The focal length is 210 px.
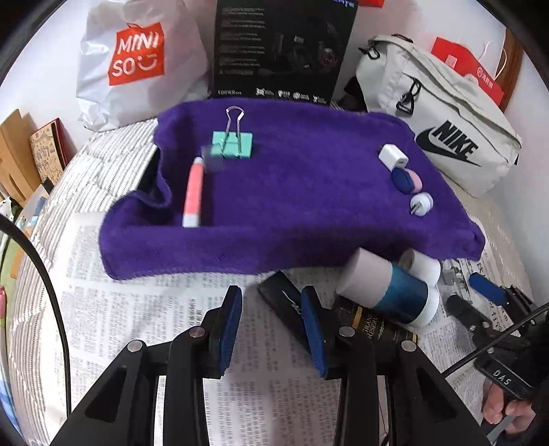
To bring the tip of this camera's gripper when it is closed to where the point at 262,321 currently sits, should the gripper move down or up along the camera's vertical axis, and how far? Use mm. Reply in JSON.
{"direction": "down", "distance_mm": 19}

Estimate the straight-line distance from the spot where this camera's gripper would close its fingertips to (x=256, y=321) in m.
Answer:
0.022

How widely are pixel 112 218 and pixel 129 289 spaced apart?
5.3cm

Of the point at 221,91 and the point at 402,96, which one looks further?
the point at 221,91

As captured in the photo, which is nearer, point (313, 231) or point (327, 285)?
point (313, 231)

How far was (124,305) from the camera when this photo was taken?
0.120 m

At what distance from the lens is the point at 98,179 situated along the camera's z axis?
183mm

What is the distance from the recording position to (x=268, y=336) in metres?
0.126

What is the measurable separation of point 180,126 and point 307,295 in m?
0.213

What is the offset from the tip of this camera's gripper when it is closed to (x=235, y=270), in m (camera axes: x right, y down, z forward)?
(-0.024, -0.013, 0.010)

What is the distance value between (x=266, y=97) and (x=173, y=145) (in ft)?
0.735

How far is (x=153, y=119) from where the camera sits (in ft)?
0.847

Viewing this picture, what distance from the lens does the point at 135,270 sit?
12.8 centimetres

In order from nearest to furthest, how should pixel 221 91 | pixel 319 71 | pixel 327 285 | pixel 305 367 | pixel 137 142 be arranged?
1. pixel 305 367
2. pixel 327 285
3. pixel 137 142
4. pixel 319 71
5. pixel 221 91

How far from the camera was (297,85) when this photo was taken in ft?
0.944

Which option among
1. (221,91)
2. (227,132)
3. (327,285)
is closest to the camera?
(327,285)

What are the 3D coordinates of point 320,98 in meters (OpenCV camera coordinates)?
(0.088, -0.250, 0.310)

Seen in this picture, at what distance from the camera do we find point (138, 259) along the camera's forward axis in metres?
0.122

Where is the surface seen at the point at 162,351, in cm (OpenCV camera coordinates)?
(-4.4, 4.6, 6.9)

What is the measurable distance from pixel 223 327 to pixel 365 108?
443mm

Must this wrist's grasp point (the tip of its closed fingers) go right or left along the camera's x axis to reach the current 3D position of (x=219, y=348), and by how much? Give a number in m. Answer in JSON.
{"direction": "left", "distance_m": 0.020}

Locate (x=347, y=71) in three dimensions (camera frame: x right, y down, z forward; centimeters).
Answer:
(16.0, -35.2, 31.9)

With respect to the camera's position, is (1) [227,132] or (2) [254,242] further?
(1) [227,132]

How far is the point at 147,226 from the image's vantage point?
11.4 cm

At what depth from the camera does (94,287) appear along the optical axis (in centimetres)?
12.0

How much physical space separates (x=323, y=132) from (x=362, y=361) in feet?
0.889

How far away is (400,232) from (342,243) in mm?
50
